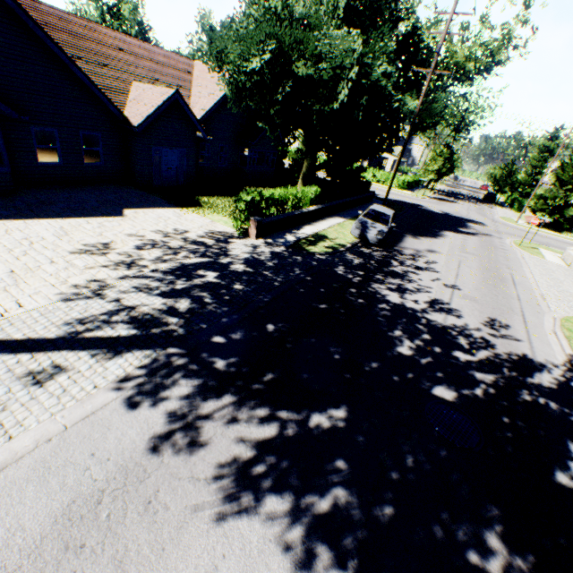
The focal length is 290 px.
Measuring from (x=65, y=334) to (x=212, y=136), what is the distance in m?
19.6

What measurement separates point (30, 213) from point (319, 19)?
714 inches

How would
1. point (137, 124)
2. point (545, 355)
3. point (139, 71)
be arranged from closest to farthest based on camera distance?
1. point (545, 355)
2. point (137, 124)
3. point (139, 71)

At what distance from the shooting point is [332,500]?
14.4ft

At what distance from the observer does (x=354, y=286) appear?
10.9m

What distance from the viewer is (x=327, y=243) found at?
14391 millimetres

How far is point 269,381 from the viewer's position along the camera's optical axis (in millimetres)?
6125

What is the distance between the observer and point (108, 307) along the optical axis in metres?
7.14

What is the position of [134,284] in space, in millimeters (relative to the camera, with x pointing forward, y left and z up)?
(8266, 4378, 65)

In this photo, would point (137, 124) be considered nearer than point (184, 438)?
No

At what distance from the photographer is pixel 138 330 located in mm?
6621

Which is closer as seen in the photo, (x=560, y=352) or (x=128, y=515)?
(x=128, y=515)

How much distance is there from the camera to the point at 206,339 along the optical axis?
6848mm

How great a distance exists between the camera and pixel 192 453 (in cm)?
456

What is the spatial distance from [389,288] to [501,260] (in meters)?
12.4

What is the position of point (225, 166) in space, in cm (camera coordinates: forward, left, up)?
(2373, 508, 990)

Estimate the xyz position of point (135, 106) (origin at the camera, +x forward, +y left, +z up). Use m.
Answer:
(15.78, 8.31, 9.89)

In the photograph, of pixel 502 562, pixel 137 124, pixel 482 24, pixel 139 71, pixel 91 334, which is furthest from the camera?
pixel 482 24

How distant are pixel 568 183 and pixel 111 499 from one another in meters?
46.8

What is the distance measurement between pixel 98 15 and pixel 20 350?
93.5 metres

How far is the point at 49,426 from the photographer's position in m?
4.49

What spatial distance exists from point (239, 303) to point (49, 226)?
26.1 ft
